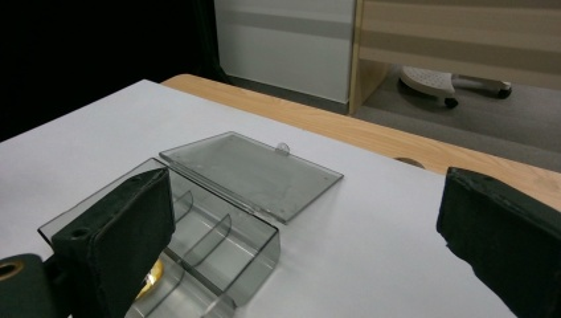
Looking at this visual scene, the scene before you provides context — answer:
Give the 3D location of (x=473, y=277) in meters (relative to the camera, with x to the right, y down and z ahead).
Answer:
(0.161, 0.098, 0.237)

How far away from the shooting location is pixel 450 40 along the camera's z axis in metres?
1.16

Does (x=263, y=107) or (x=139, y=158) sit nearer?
(x=139, y=158)

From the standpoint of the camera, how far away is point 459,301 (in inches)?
8.79

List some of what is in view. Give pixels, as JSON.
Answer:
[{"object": "box", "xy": [200, 232]}]

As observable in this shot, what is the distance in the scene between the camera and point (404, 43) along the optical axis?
4.122ft

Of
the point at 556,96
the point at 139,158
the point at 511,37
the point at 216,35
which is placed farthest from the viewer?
the point at 556,96

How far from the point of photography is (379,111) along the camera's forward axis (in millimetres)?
1618

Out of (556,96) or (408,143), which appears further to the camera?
(556,96)

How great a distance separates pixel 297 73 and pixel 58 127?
4.143 ft

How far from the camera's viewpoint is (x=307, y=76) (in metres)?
1.56

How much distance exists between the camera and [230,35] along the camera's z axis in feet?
5.27

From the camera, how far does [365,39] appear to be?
1325 millimetres

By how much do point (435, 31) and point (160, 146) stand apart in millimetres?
1222

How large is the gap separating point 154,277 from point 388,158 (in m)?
0.29

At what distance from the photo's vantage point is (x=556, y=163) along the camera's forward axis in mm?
1209

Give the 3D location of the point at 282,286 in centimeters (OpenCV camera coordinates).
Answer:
(0.3, 10.7, 24.2)

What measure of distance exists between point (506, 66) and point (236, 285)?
1.38 metres
